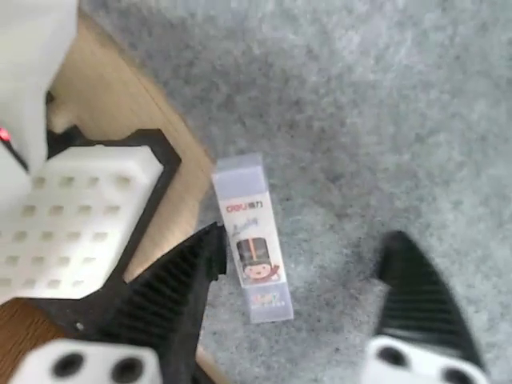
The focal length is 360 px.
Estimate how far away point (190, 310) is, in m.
0.097
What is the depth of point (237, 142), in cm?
11.5
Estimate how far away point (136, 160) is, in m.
0.108
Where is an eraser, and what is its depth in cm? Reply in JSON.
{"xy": [241, 184], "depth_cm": 11.8}
